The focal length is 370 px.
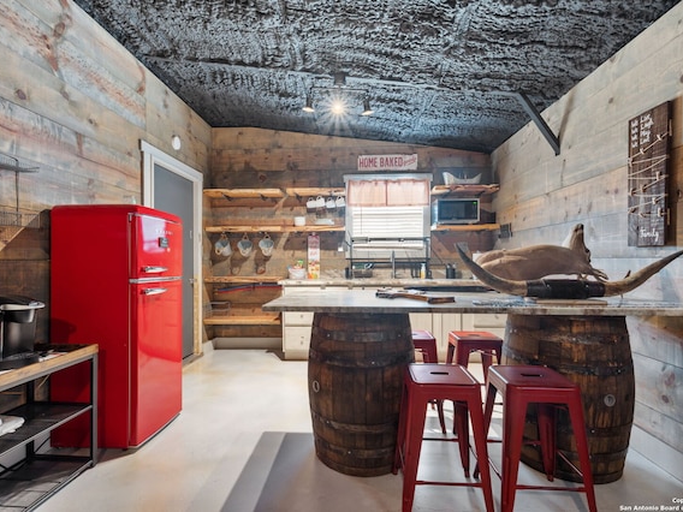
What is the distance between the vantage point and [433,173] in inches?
184

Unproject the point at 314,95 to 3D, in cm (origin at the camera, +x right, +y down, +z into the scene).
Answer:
(-26, -156, 358)

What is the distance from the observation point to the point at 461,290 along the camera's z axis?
392 centimetres

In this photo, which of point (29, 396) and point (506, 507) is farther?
point (29, 396)

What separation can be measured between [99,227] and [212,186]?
270cm

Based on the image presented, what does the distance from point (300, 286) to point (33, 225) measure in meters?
2.54

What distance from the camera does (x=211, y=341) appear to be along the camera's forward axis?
14.8ft

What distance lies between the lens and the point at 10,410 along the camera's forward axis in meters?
1.92

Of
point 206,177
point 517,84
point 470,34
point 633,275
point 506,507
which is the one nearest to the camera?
point 506,507

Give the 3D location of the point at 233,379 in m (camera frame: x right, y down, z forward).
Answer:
(-1.02, 1.17, 3.47)

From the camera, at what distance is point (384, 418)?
1.84 m

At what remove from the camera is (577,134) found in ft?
8.84

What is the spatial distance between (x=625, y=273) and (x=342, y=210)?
3094 mm

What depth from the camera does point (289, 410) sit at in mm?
2768

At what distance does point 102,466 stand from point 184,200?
8.94 ft

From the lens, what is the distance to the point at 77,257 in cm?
214

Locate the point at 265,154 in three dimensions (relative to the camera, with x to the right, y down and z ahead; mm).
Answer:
(-982, -1306, 4717)

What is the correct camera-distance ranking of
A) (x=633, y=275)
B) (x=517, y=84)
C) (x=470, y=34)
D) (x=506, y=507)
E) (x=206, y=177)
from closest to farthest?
1. (x=506, y=507)
2. (x=633, y=275)
3. (x=470, y=34)
4. (x=517, y=84)
5. (x=206, y=177)

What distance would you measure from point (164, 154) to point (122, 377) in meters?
2.16

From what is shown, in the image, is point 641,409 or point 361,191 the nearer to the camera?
point 641,409

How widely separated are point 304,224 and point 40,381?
118 inches

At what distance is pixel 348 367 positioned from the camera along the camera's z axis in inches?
71.5

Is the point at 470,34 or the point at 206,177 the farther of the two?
the point at 206,177
